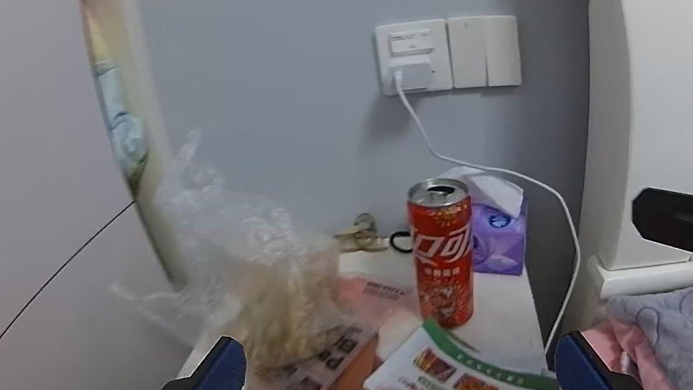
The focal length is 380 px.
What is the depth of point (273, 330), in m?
0.34
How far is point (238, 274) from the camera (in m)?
0.33
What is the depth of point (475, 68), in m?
0.42
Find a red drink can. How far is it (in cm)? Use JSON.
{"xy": [438, 202], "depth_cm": 30.9}
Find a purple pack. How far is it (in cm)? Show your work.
Pixel: (496, 235)
Edges: (499, 210), (499, 273)
Span in the image = 273 - 210 = 63 px
Real span ≈ 7.4 cm
Distance from the camera = focal length · real span / span in the image = 380 · 7.4 / 63 = 44.6 cm
